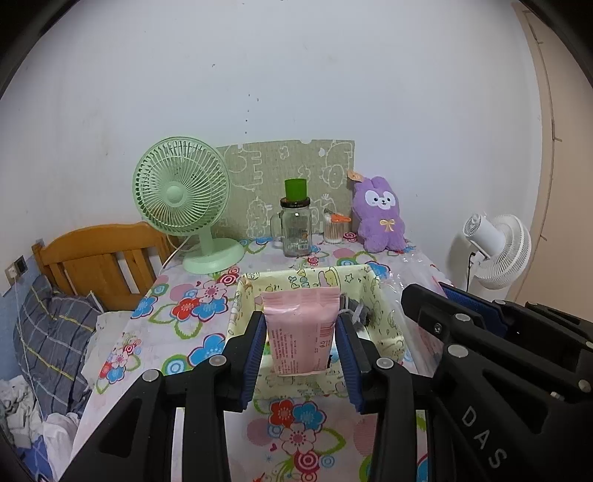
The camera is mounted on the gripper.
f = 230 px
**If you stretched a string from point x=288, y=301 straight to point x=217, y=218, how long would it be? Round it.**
40 cm

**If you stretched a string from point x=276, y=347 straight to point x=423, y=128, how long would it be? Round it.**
75 cm

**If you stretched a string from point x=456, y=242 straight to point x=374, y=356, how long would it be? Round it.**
92 cm

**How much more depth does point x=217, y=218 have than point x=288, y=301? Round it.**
35 cm

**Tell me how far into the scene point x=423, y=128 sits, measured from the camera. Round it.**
56 cm

